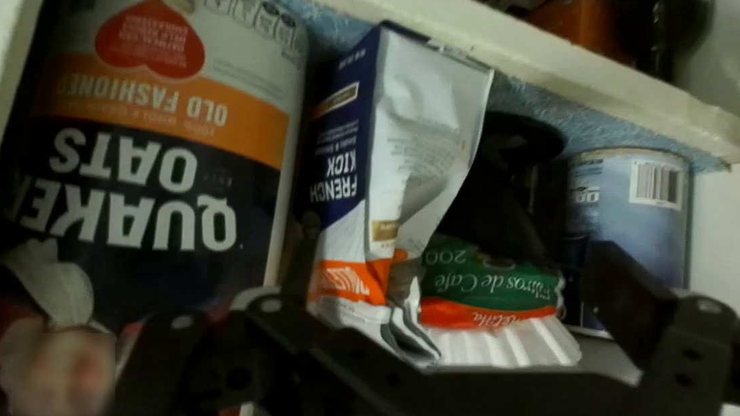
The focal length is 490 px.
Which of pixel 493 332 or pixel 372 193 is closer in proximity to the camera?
pixel 372 193

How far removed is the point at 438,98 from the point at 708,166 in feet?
0.79

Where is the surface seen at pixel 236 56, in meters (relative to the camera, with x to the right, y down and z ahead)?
(-0.060, -0.068, 0.219)

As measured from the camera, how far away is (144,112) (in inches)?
7.81

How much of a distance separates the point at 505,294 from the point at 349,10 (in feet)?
0.61

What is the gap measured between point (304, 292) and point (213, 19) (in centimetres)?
14.7

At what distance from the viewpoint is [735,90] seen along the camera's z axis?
0.36 meters

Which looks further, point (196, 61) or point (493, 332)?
point (493, 332)

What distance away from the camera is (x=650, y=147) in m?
0.36

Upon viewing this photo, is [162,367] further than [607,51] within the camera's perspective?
No

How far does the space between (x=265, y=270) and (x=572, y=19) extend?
0.38 m

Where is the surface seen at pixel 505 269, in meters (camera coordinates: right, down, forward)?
(0.083, 0.038, 0.307)

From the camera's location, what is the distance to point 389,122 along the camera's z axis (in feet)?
0.76

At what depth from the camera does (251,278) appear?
0.723 ft

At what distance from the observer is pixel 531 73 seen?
27.3 cm

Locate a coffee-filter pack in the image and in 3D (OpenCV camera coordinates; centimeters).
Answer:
[493,283], at (7.5, 4.6, 30.3)

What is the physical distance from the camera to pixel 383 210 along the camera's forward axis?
0.741ft

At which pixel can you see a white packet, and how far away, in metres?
(427,129), 0.238 metres

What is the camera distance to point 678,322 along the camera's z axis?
10.9cm

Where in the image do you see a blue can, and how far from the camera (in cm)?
[629,210], 35.2 cm
